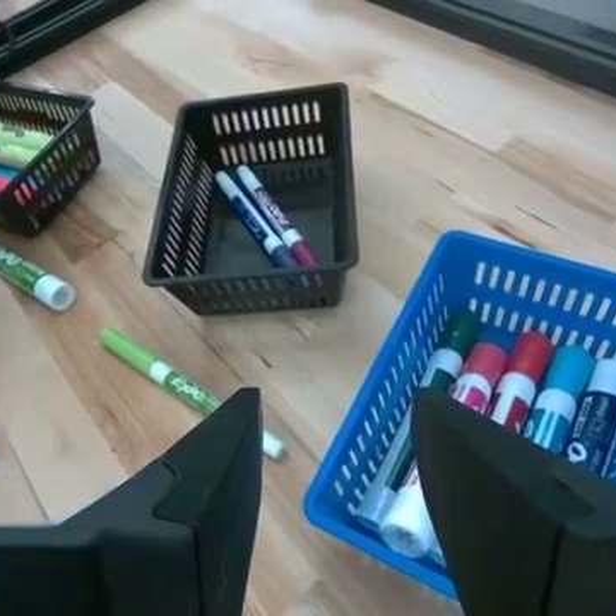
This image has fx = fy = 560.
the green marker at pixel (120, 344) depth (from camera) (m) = 0.323
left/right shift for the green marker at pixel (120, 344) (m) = 0.107 to the left
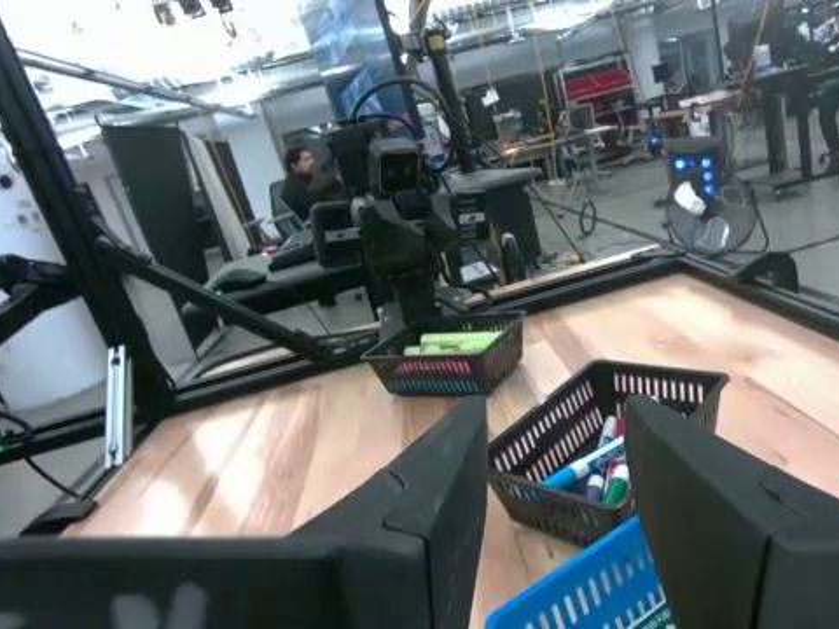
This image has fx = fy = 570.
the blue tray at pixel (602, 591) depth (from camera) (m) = 0.257
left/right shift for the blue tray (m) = 0.034 to the right
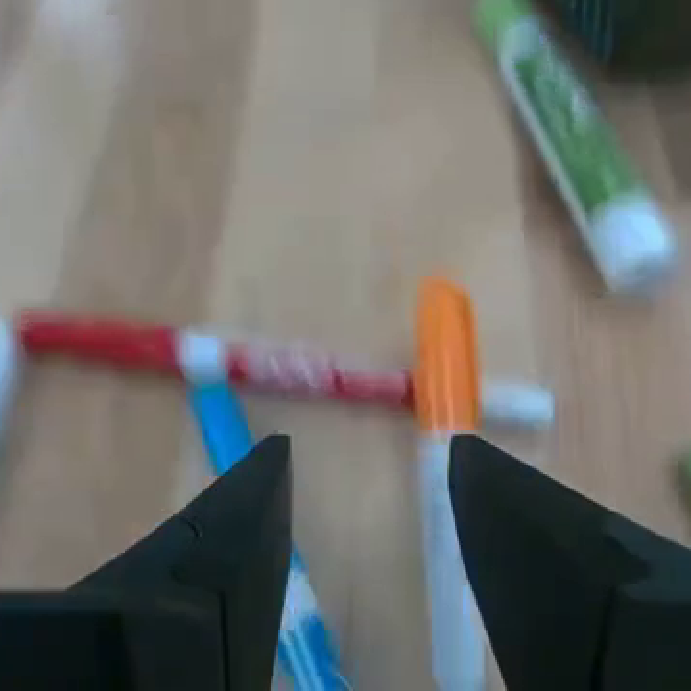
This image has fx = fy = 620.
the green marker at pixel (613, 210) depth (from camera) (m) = 0.161
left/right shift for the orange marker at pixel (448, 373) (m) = 0.020 to the right
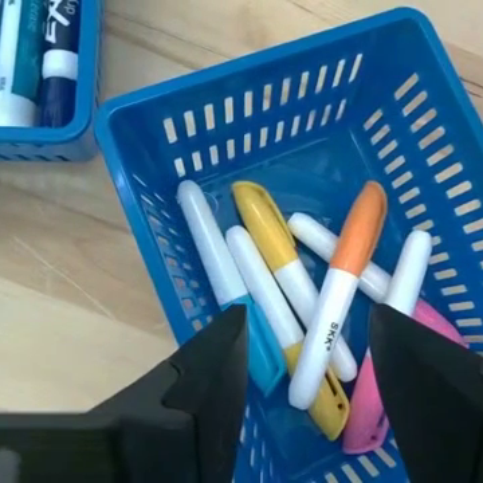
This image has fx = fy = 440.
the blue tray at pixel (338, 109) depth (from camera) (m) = 0.180
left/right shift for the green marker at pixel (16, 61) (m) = 0.105 to the left
